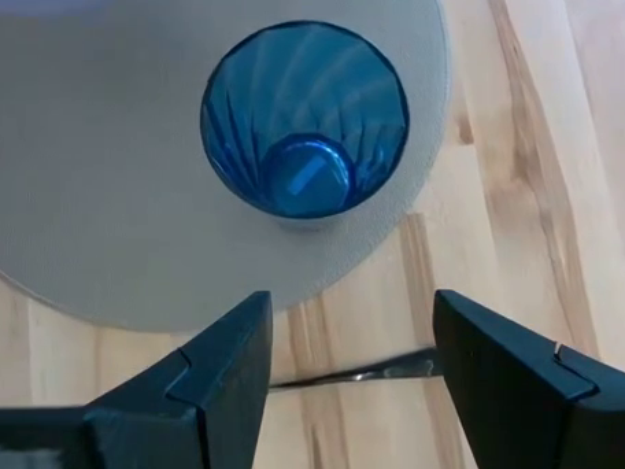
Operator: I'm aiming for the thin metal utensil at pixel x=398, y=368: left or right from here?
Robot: right
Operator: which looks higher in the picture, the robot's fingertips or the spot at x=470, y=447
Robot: the robot's fingertips
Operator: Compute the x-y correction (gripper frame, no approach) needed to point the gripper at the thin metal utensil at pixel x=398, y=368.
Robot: 38 mm right, then 122 mm down
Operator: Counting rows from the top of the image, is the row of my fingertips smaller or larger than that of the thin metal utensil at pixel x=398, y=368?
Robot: smaller
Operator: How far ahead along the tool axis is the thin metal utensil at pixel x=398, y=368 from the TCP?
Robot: 141 mm
